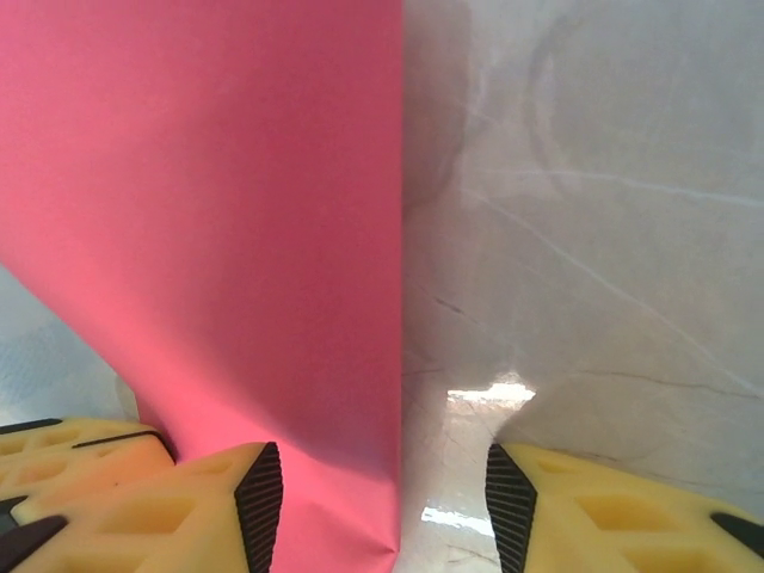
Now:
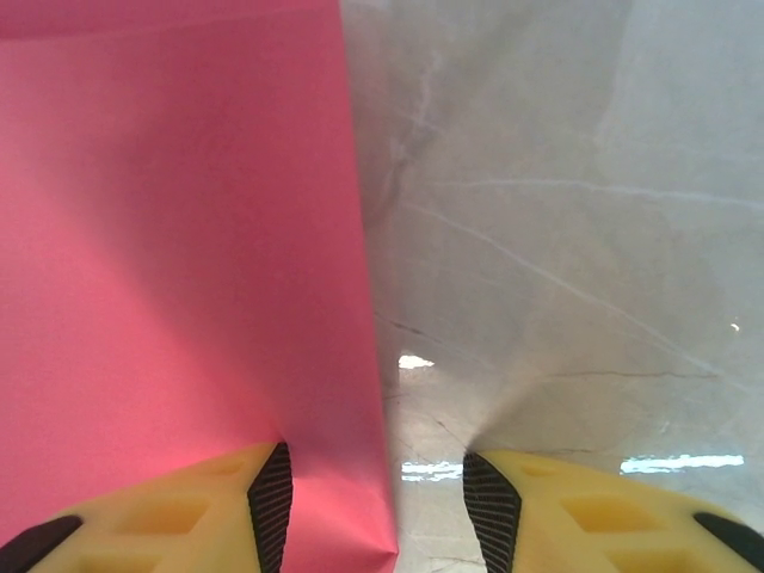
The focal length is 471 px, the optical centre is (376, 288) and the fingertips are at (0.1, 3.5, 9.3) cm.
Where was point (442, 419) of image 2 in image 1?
[473, 401]
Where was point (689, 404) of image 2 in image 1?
[726, 424]
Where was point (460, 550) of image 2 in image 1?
[476, 543]
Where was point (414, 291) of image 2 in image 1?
[458, 271]
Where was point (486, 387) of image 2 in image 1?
[517, 375]
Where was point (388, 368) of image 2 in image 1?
[427, 342]
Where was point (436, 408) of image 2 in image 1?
[468, 389]
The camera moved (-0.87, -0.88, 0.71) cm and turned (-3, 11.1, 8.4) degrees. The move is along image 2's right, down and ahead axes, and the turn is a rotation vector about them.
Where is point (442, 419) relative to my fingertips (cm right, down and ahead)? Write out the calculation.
In image 1: (473, 401)
Lens distortion: small
Corrected for the turn = (473, 401) rotated by (3, -11.1, -8.4) degrees = (393, 365)
Parallax in y = 365 - 419 = -54 px
Pixels from centre = 365 - 288 = 77 px
Depth = (focal length · move down - pixels from centre · move ahead) / parallax = (471 · (-0.88) - 77 · 0.71) / (-54) = (-414.48 - 54.67) / (-54) = -469.15 / (-54) = 8.7 cm
Right of the camera = (x - centre x) · depth / focal length = (442 - 376) · 8.7 / 471 = 1.2 cm
Down from the camera = (y - centre y) · depth / focal length = (419 - 288) · 8.7 / 471 = 2.4 cm
Offset = (right, down, depth) - fingertips = (1.2, 2.4, 8.7) - (0.1, 3.5, 9.3) = (1.1, -1.1, -0.6) cm
Between the fingers? maybe
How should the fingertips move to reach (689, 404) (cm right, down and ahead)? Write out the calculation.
In image 1: (726, 424)
Lens distortion: small
Corrected for the turn = (726, 424) rotated by (3, -11.1, -8.4) degrees = (610, 344)
Parallax in x = 610 - 689 = -79 px
Pixels from centre = 610 - 376 = 234 px
Depth = (focal length · move right - pixels from centre · move ahead) / parallax = (471 · (-0.87) - 234 · 0.71) / (-79) = (-409.77 - 166.14) / (-79) = -575.91 / (-79) = 7.3 cm
Right of the camera = (x - centre x) · depth / focal length = (689 - 376) · 7.3 / 471 = 4.9 cm
Down from the camera = (y - centre y) · depth / focal length = (404 - 288) · 7.3 / 471 = 1.8 cm
Offset = (right, down, depth) - fingertips = (4.9, 1.8, 7.3) - (0.1, 3.5, 9.3) = (4.8, -1.7, -2.0) cm
Between the fingers? no
